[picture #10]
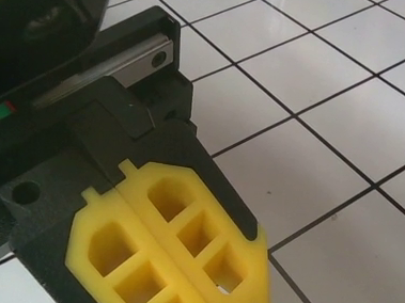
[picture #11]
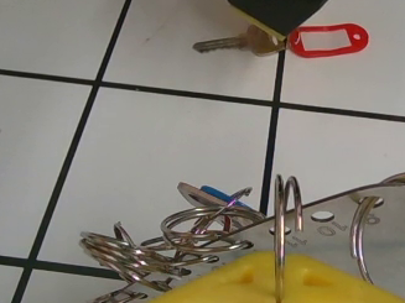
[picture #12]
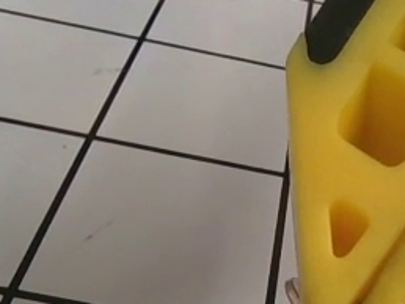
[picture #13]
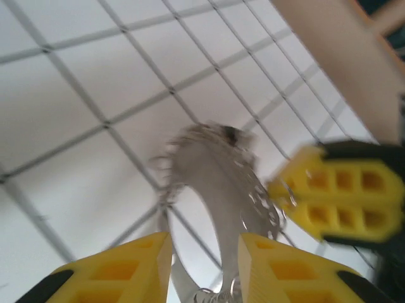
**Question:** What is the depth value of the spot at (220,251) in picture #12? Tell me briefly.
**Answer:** 270 mm.

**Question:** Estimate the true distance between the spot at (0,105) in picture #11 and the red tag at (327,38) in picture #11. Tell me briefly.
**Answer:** About 188 mm, straight-line.

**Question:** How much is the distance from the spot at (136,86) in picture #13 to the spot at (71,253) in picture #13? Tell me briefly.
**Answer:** About 189 mm, straight-line.

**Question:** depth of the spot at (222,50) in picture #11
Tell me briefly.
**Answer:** About 287 mm.

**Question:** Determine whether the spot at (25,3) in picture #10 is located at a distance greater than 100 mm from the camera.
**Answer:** No.

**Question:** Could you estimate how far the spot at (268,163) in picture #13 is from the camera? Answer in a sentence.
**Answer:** The depth is 363 mm.

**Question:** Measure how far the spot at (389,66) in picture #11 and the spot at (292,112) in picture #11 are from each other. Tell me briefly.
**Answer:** 68 mm or so.

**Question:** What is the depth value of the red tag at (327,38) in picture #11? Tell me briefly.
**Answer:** 286 mm or so.

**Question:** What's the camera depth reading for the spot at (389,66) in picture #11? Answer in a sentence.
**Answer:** The depth is 274 mm.

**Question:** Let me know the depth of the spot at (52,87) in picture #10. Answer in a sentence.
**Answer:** That's 122 mm.

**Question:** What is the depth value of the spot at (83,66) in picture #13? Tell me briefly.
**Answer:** Around 272 mm.

